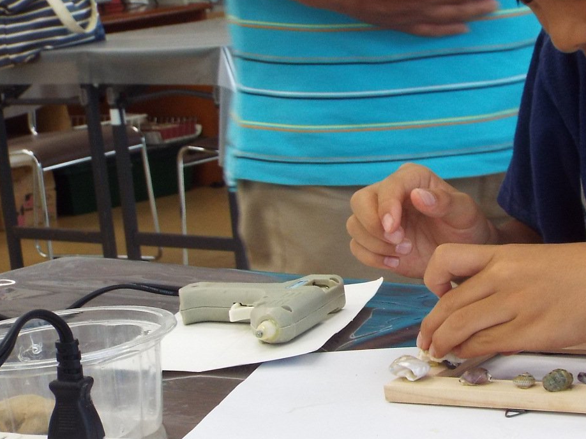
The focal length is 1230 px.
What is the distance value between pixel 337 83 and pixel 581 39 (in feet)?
1.29

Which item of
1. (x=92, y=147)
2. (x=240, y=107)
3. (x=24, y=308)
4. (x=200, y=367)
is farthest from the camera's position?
(x=92, y=147)

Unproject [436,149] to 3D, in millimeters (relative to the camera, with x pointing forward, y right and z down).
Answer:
(1176, 137, -67)

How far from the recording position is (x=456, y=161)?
3.89ft

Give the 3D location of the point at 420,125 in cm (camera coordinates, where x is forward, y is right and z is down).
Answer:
(117, 12, -9)

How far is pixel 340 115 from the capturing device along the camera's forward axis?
1.19 metres

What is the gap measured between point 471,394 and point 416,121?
0.49m

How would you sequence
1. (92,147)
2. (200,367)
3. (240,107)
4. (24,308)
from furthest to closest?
(92,147) > (240,107) > (24,308) > (200,367)

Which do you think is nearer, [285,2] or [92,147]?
[285,2]

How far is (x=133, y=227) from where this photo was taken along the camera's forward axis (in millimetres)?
3548

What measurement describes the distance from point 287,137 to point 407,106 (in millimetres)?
128

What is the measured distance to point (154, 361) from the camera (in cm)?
76

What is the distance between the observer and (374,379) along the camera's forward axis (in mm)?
796

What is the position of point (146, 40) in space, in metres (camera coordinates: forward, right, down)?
(3.45, -0.40, -0.49)

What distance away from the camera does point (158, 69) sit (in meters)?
3.21

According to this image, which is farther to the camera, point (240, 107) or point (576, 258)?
point (240, 107)

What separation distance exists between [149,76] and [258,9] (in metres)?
2.07

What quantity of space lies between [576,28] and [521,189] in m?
0.32

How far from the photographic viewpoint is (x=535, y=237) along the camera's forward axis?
3.74 feet

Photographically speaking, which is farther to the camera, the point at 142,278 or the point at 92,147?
the point at 92,147

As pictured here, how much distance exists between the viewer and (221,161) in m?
3.80

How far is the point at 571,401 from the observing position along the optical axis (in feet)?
2.24

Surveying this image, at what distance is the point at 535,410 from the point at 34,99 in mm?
3132
